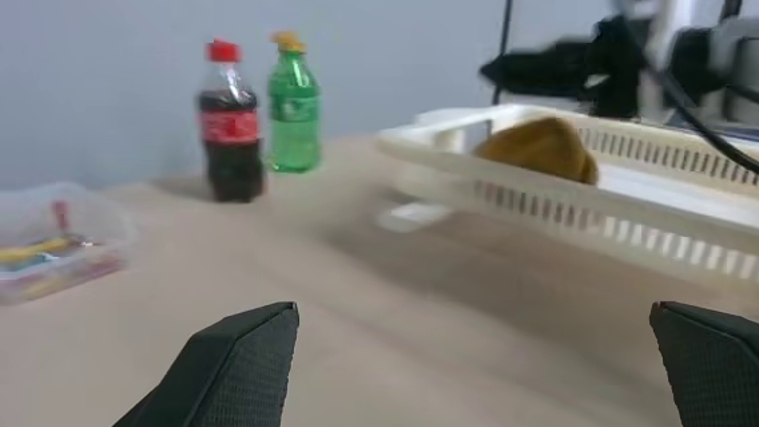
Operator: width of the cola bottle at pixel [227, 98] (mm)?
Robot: about 52 mm
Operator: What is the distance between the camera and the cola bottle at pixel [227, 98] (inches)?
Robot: about 19.1 in
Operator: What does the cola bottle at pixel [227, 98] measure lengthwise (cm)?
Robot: about 14.8 cm
